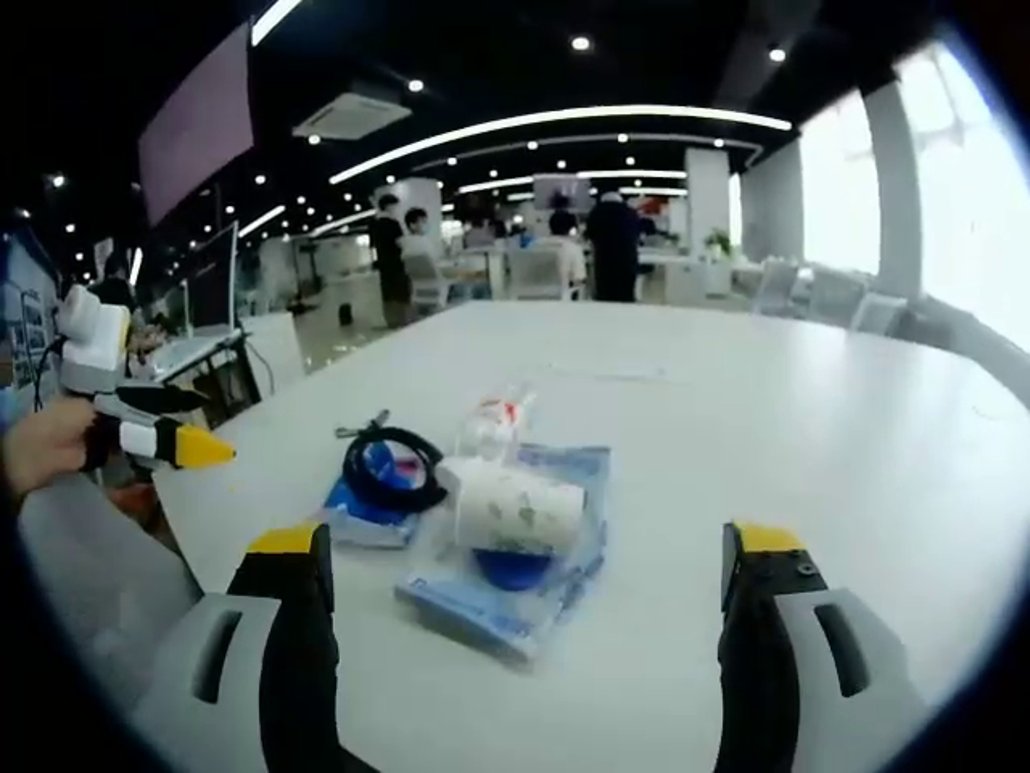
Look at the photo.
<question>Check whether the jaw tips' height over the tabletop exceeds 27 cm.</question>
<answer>No.</answer>
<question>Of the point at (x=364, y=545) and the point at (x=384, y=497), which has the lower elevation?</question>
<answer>point at (x=364, y=545)</answer>
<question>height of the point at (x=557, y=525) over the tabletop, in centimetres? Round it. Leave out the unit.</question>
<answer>5</answer>
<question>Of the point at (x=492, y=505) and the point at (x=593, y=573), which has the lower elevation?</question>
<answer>point at (x=593, y=573)</answer>
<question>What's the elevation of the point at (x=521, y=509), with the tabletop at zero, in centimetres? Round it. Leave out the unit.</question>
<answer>7</answer>
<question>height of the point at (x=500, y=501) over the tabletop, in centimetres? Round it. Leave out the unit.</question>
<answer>7</answer>
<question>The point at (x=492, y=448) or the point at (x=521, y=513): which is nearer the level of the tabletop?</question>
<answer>point at (x=492, y=448)</answer>
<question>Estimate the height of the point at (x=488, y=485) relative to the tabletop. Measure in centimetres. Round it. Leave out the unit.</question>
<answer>8</answer>
